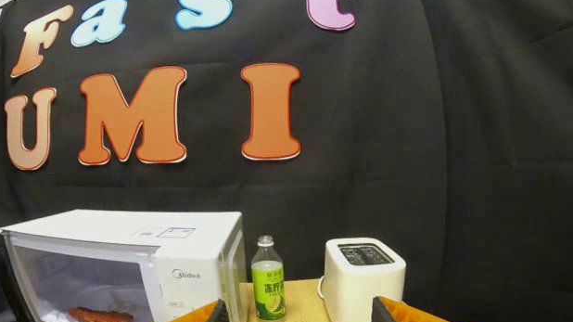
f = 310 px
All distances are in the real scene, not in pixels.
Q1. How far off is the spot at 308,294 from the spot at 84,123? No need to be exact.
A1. 863 mm

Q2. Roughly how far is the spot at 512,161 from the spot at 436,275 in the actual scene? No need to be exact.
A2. 490 mm

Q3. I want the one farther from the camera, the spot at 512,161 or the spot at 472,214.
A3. the spot at 472,214

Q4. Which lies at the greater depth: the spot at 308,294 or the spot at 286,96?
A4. the spot at 286,96

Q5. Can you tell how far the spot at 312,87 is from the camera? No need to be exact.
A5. 850 mm

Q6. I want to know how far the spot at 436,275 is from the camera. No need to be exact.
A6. 835 mm

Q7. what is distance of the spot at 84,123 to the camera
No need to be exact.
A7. 776 mm

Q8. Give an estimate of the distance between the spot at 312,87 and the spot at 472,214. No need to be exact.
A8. 645 mm

